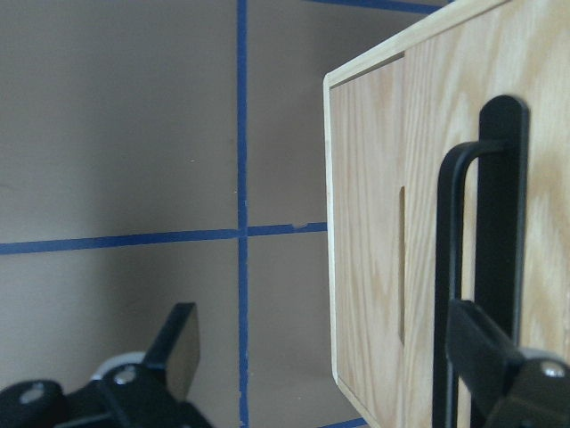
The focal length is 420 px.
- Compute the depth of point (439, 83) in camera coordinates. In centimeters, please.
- 25.0cm.
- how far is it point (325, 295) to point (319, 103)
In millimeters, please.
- I'd say 209mm.
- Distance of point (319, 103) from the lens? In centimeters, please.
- About 43.6cm.
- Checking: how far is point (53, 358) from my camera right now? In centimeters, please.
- Point (53, 358) sits about 39.0cm away.
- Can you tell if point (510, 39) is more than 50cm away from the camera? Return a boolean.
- false
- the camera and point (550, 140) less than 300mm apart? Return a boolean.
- true
